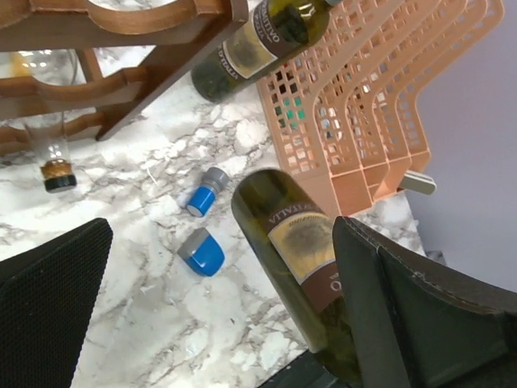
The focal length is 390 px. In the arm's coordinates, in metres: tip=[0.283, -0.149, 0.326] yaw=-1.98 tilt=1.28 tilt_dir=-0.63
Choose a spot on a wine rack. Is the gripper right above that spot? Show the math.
Wine rack: pixel (40, 16)
Where the gripper would land: (43, 278)
Gap right in the picture ≈ -0.068 m
Gap up in the picture ≈ 0.100 m
Picture right, in the arm's axes = (cos(yaw), sin(yaw)) = (cos(-1.98), sin(-1.98)) = (-0.398, -0.917)
Picture up, in the arm's axes = (-sin(yaw), cos(yaw)) = (0.917, -0.398)
Move = gap right × picture right + gap up × picture up = -0.068 × (-0.398, -0.917) + 0.100 × (0.917, -0.398) = (0.119, 0.023) m
Target = tip + move = (0.283, -0.149) + (0.119, 0.023) = (0.402, -0.126) m
Length of the move = √(0.119² + 0.023²) = 0.121 m
Lined up (within 0.02 m)? 0.121 ≥ 0.02, so no
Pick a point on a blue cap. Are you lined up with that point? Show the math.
Blue cap: pixel (200, 250)
Where the gripper would land: (43, 278)
Gap right in the picture ≈ 0.167 m
Gap up in the picture ≈ 0.041 m
Picture right, in the arm's axes = (cos(yaw), sin(yaw)) = (cos(-1.98), sin(-1.98)) = (-0.398, -0.917)
Picture up, in the arm's axes = (-sin(yaw), cos(yaw)) = (0.917, -0.398)
Move = gap right × picture right + gap up × picture up = 0.167 × (-0.398, -0.917) + 0.041 × (0.917, -0.398) = (-0.029, -0.169) m
Target = tip + move = (0.283, -0.149) + (-0.029, -0.169) = (0.254, -0.318) m
Length of the move = √((-0.029)² + (-0.169)²) = 0.171 m
Lined up (within 0.02 m)? 0.171 ≥ 0.02, so no
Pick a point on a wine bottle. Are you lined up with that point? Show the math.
Wine bottle: pixel (287, 23)
Where the gripper would land: (43, 278)
Gap right in the picture ≈ 0.166 m
Gap up in the picture ≈ 0.264 m
Picture right, in the arm's axes = (cos(yaw), sin(yaw)) = (cos(-1.98), sin(-1.98)) = (-0.398, -0.917)
Picture up, in the arm's axes = (-sin(yaw), cos(yaw)) = (0.917, -0.398)
Move = gap right × picture right + gap up × picture up = 0.166 × (-0.398, -0.917) + 0.264 × (0.917, -0.398) = (0.176, -0.257) m
Target = tip + move = (0.283, -0.149) + (0.176, -0.257) = (0.459, -0.406) m
Length of the move = √(0.176² + (-0.257)²) = 0.311 m
Lined up (within 0.02 m)? 0.311 ≥ 0.02, so no
